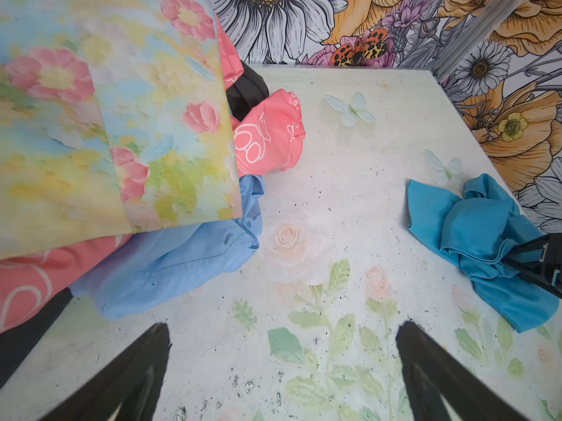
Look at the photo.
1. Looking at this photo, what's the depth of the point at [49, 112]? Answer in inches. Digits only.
6.2
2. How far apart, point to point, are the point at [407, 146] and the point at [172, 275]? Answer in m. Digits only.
0.494
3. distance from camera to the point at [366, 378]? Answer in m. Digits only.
0.301
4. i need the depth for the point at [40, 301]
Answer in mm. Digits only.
145
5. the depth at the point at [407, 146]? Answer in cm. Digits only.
49.6
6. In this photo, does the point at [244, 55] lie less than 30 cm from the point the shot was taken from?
no
